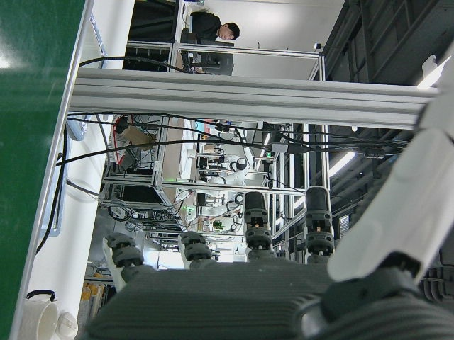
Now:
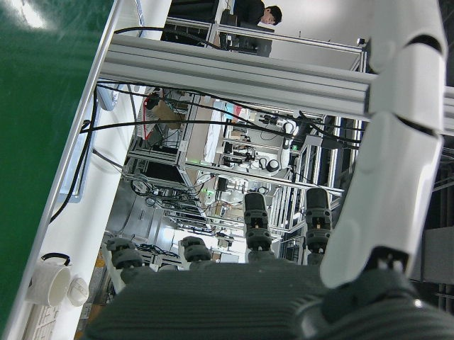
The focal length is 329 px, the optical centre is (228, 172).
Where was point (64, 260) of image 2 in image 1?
[49, 296]
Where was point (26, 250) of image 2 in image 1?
[15, 286]
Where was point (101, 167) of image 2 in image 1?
[76, 197]
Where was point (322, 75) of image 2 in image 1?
[280, 86]
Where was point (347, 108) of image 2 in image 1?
[307, 114]
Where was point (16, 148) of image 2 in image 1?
out of view
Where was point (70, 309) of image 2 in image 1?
out of view
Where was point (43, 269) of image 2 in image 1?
[29, 308]
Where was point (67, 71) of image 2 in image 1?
[37, 111]
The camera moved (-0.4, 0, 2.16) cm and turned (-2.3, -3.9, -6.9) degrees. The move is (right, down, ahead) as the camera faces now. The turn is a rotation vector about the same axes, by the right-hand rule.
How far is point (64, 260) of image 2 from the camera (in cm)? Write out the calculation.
Match in image 1: (49, 296)
Lens distortion: small
With the camera's turn undone = (49, 296) rotated by (2.3, 3.9, 6.9) degrees = (67, 257)
Shift in x = 67 - 64 = 3 px, too small to triangulate
Estimated depth ~ 82.5 cm
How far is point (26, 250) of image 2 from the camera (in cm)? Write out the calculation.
Match in image 1: (15, 286)
Lens distortion: small
With the camera's turn undone = (15, 286) rotated by (2.3, 3.9, 6.9) degrees = (37, 244)
Shift in x = 37 - 26 = 11 px
Pixels from centre = 37 - 228 = -191 px
Depth = (focal length * move right - pixels from centre * move ahead) / shift = (329 * (-0.4) - (-191) * 2.16) / 11 = (-131.6 - (-412.56)) / 11 = 280.96 / 11 = 25.5 cm
